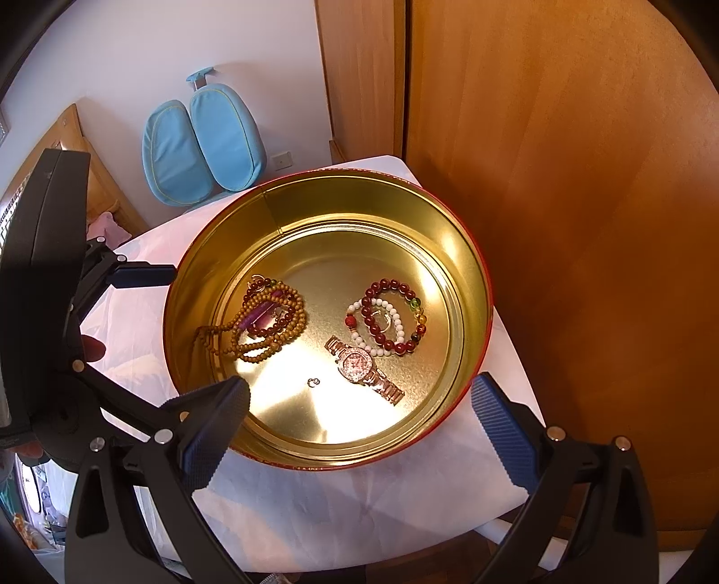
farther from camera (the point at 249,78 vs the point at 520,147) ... The point at 249,78
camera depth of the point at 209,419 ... 7 cm
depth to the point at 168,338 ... 18 cm
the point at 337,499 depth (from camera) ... 19 cm
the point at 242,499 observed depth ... 19 cm
